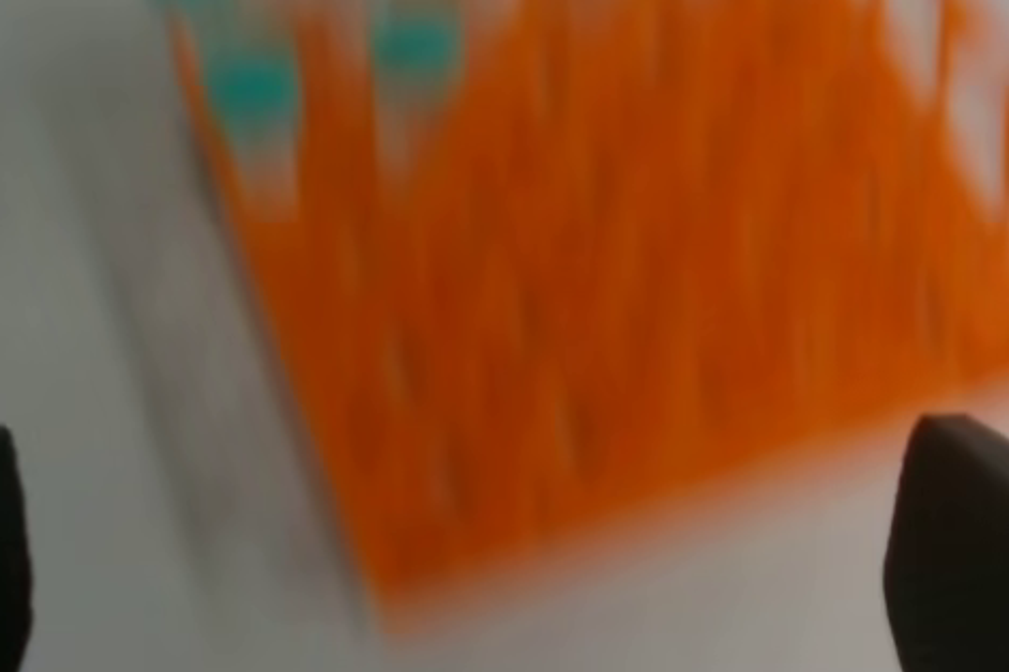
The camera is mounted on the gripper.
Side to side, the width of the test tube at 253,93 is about 0.02 meters.
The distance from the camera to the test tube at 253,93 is 0.40 meters.
